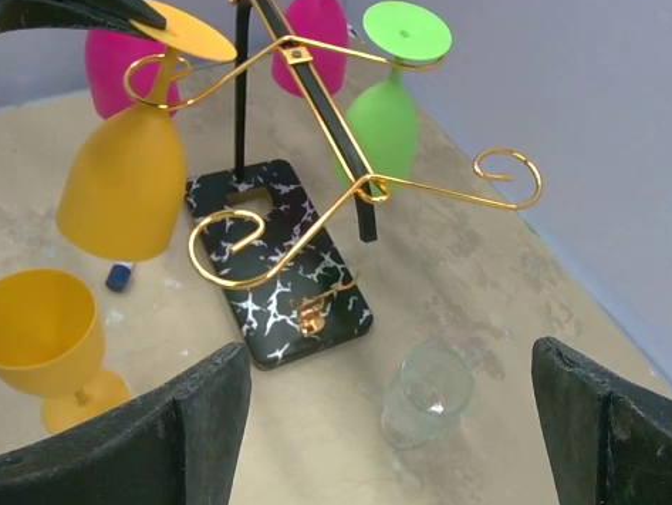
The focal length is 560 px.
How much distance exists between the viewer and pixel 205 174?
70.8 centimetres

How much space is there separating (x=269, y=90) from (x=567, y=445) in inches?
31.38

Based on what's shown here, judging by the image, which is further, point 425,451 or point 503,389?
point 503,389

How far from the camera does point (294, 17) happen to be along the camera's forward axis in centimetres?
59.6

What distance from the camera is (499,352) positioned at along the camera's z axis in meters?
0.637

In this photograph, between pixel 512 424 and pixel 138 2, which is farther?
pixel 512 424

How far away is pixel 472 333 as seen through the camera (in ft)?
2.122

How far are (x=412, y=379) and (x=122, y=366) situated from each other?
289 millimetres

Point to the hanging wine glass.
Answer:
(125,188)

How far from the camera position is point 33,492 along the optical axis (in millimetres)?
63

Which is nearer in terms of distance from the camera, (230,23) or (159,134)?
(159,134)

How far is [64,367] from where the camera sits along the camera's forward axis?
0.409 metres

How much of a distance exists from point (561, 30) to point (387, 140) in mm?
287

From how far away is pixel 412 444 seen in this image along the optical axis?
53.4 cm

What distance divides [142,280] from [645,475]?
611 millimetres

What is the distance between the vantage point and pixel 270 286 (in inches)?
24.62

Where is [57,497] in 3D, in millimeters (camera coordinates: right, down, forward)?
(-33, 29, 67)

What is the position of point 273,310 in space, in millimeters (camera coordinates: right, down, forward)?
(-66, 63, 609)
